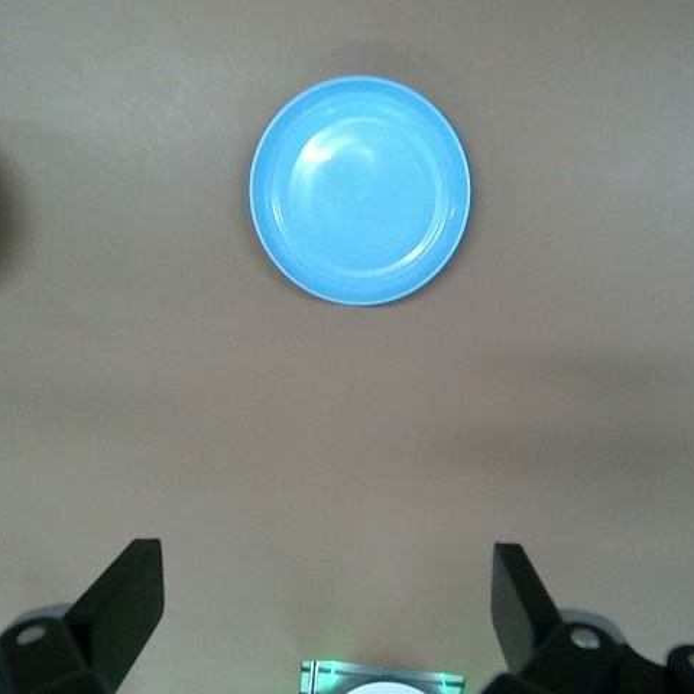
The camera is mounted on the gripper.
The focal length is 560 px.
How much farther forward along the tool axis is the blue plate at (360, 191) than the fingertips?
0.373 m
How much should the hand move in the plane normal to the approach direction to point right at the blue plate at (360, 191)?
0.006 m to the right, 0.163 m up
